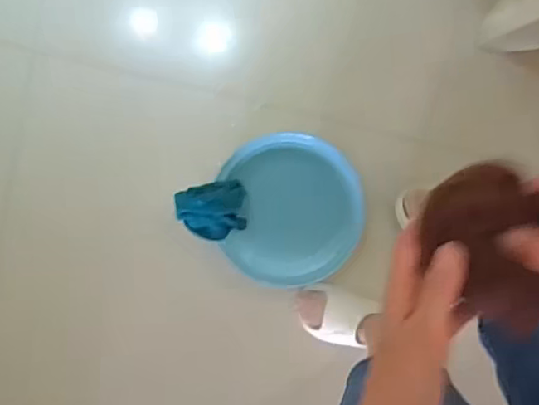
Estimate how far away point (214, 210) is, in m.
1.03
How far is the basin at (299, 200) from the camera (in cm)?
103.0
